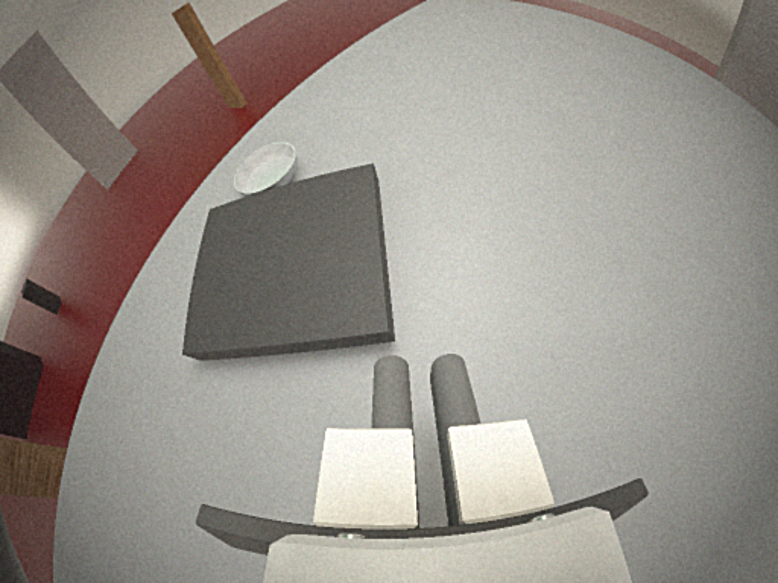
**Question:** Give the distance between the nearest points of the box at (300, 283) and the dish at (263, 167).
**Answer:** about 0.5 centimetres

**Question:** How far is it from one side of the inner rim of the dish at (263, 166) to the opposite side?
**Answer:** about 6.6 centimetres

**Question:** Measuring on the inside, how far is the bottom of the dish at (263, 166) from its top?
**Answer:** about 1.5 centimetres

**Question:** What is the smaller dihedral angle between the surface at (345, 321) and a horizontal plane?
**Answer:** about 0°

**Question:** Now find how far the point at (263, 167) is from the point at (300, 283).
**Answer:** about 16.7 centimetres

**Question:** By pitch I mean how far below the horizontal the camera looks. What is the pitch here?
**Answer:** about 65°

